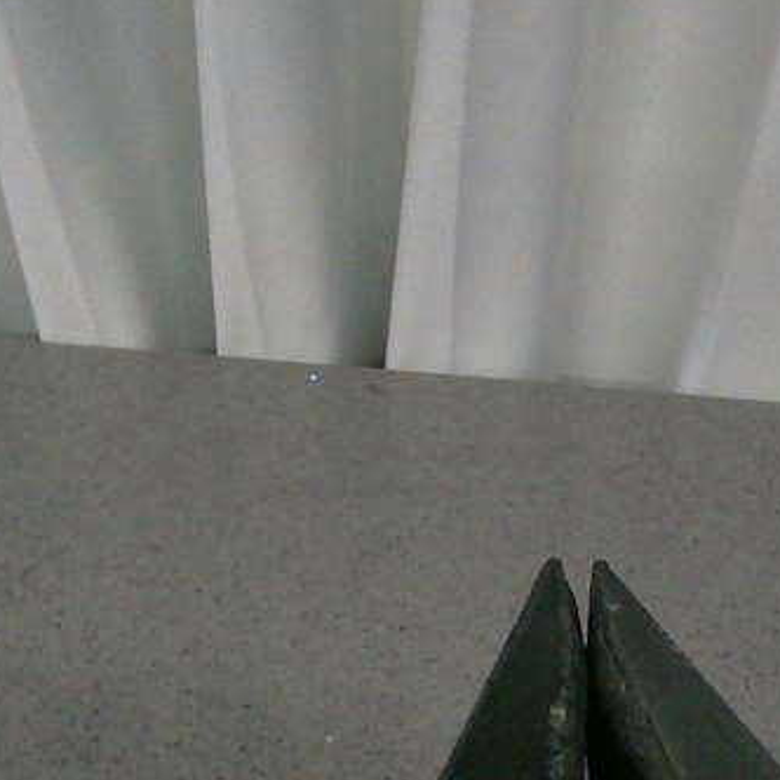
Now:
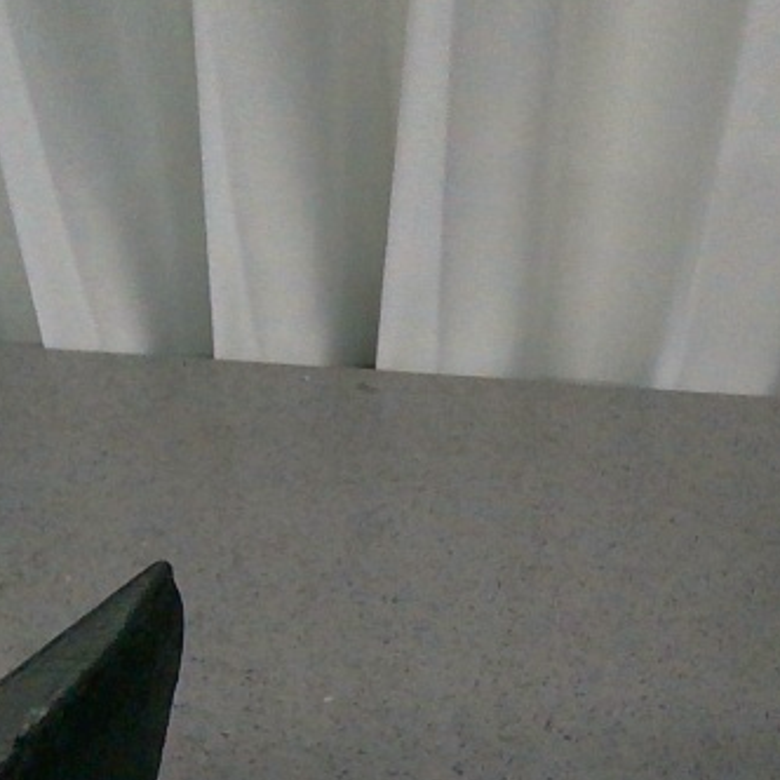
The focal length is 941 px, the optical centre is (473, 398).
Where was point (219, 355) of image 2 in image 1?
[223, 352]
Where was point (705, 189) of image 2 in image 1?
[737, 187]
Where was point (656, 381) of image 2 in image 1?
[680, 386]
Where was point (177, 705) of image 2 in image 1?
[170, 744]
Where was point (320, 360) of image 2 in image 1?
[328, 358]
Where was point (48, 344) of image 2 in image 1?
[44, 337]
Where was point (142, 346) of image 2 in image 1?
[142, 341]
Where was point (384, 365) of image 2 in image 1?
[394, 364]
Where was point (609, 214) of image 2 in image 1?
[634, 212]
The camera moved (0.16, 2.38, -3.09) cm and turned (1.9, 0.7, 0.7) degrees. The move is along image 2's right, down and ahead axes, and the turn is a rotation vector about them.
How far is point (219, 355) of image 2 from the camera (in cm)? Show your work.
Match in image 1: (223, 352)
Lens distortion: small
Corrected for the turn = (223, 352) rotated by (-1.9, -0.7, -0.7) degrees = (211, 386)
Parallax in y = 386 - 355 = 31 px
Pixels from centre = 386 - 398 = -12 px
Depth = (focal length * move down - pixels from centre * move ahead) / parallax = (941 * 2.38 - (-12) * (-3.09)) / 31 = (2239.58 - 37.08) / 31 = 2202.5 / 31 = 71.0 cm
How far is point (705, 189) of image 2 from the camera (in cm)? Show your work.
Match in image 1: (737, 187)
Lens distortion: small
Corrected for the turn = (737, 187) rotated by (-1.9, -0.7, -0.7) degrees = (720, 217)
Parallax in y = 217 - 189 = 28 px
Pixels from centre = 217 - 398 = -181 px
Depth = (focal length * move down - pixels from centre * move ahead) / parallax = (941 * 2.38 - (-181) * (-3.09)) / 28 = (2239.58 - 559.29) / 28 = 1680.29 / 28 = 60.0 cm
